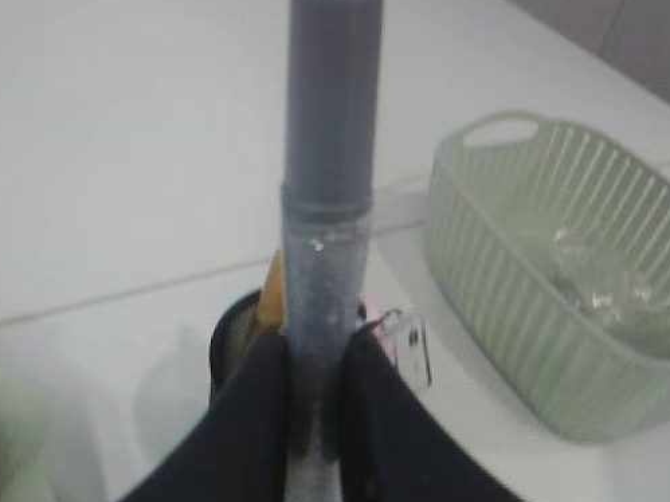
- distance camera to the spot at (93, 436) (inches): 13.9
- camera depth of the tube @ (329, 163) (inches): 3.6
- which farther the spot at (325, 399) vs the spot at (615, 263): spot at (615, 263)
